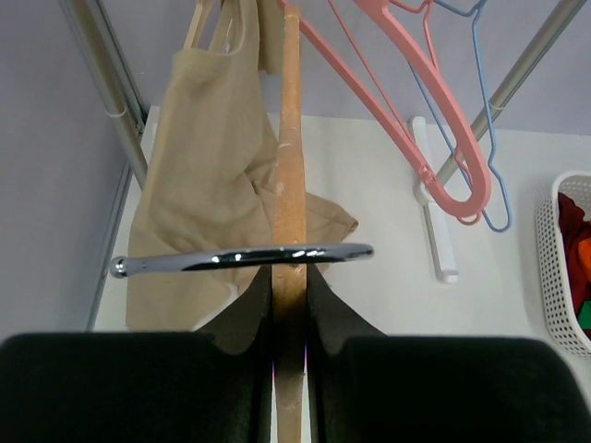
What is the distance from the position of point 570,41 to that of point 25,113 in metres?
0.85

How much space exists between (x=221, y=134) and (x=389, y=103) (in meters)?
0.39

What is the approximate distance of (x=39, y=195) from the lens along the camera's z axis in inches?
18.73

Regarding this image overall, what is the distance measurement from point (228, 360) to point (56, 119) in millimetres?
591

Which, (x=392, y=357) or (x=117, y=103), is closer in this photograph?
(x=392, y=357)

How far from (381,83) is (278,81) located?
203mm

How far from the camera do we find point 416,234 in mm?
678

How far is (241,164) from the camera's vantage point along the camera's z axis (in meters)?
0.60

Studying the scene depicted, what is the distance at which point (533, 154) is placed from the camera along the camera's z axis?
79.2 cm

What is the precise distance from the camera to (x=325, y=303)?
9.8cm

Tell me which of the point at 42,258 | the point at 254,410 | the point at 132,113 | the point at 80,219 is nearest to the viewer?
the point at 254,410

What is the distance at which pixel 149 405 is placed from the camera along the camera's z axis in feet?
0.10

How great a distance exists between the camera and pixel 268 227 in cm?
63.7

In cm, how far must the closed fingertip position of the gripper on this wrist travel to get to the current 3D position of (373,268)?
51.4

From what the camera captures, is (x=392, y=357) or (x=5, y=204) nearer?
(x=392, y=357)

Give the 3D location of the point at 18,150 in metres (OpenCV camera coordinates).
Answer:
(-0.339, -0.090, 0.433)

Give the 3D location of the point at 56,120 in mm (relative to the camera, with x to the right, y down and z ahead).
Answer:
(-340, -148, 505)

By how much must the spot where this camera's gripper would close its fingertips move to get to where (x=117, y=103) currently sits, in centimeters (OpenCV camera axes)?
(-20.8, -16.1, 27.0)

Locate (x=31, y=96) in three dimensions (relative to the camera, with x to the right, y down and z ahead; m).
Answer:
(-0.336, -0.163, 0.451)

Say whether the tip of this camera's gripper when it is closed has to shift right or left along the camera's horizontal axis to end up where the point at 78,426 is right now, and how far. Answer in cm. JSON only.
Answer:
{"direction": "left", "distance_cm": 1.6}

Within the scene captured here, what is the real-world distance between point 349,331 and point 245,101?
514mm

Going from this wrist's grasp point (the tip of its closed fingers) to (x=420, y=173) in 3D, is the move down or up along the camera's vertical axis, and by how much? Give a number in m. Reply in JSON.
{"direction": "up", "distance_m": 0.077}

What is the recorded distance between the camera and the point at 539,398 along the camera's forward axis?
31 millimetres

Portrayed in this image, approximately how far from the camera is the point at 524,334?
0.61 m

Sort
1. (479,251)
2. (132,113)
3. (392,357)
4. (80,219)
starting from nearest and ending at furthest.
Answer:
(392,357) → (80,219) → (479,251) → (132,113)

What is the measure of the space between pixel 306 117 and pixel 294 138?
2.161ft

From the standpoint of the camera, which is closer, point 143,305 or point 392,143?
point 143,305
